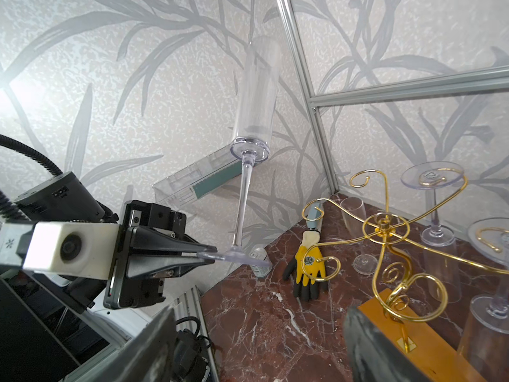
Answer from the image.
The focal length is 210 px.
1. Is the gap between the fingertips and the stem located at (249, 155) smaller than 4.6 inches? Answer yes or no.
no
